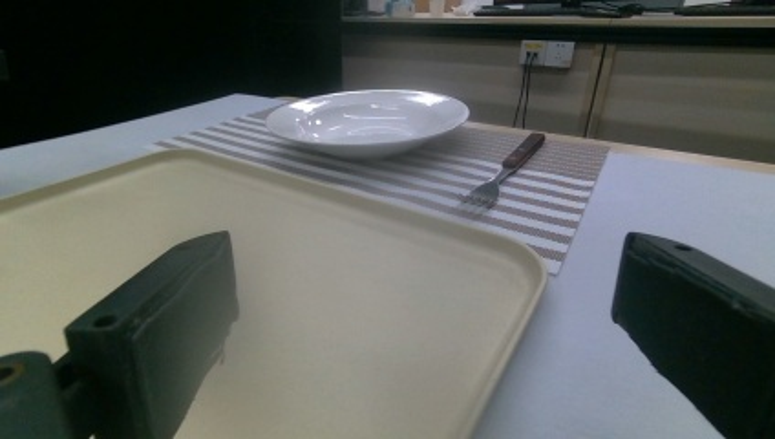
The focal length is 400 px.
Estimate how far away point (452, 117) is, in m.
0.405
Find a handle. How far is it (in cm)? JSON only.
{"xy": [530, 143], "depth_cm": 39.9}
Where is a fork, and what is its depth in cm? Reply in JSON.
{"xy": [483, 196], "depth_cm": 31.5}
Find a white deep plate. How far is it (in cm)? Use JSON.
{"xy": [370, 123], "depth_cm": 47.2}
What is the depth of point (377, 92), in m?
0.504
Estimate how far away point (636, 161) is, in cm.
37.2
